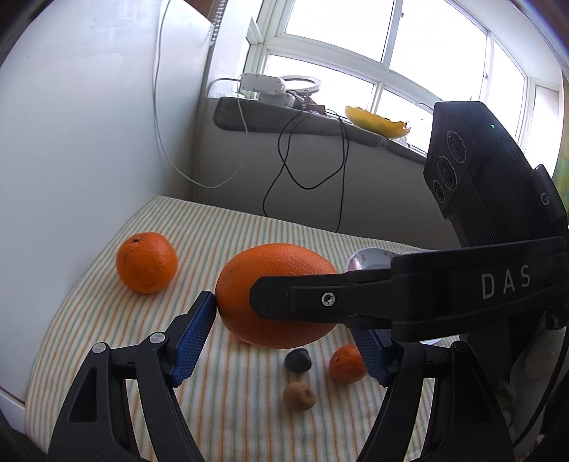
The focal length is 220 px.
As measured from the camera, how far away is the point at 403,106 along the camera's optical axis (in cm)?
104.2

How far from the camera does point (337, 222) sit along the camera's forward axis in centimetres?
62.2

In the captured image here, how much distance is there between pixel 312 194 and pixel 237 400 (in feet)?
1.68

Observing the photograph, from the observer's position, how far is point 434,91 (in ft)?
3.10

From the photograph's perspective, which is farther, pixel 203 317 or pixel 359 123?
pixel 359 123

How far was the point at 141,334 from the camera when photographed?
166 mm

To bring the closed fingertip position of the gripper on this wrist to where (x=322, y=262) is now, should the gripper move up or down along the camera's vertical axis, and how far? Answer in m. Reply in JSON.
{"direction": "up", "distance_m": 0.019}

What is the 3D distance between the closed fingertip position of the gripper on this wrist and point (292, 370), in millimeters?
98

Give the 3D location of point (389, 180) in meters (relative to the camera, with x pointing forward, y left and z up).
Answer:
(0.542, -0.304, 0.153)

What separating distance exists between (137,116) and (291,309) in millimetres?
338

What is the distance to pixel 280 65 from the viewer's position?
3.211 feet

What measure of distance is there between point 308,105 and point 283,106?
9.0 cm

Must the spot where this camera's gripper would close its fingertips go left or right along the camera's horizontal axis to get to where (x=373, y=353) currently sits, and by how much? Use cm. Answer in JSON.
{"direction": "right", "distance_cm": 3.8}

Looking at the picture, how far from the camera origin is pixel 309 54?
895mm

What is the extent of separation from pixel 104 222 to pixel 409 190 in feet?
2.34

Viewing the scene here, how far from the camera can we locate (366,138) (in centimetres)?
48.2

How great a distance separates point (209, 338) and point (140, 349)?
138mm

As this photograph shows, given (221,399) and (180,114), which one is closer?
(221,399)

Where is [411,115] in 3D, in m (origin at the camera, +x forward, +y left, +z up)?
(1.061, -0.844, 0.776)

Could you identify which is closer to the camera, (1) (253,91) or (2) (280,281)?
(2) (280,281)

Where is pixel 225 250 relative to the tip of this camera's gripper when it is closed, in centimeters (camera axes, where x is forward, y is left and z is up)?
(16.7, 7.7, 1.3)

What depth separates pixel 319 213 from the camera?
0.60m

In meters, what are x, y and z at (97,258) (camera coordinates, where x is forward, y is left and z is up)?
(0.217, 0.249, -0.031)

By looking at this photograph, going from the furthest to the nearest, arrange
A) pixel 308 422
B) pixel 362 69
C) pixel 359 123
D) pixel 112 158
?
pixel 362 69, pixel 359 123, pixel 112 158, pixel 308 422

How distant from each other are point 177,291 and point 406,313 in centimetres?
23.7

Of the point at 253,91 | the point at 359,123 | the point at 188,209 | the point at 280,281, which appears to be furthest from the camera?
the point at 359,123

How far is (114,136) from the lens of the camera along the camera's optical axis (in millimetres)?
203
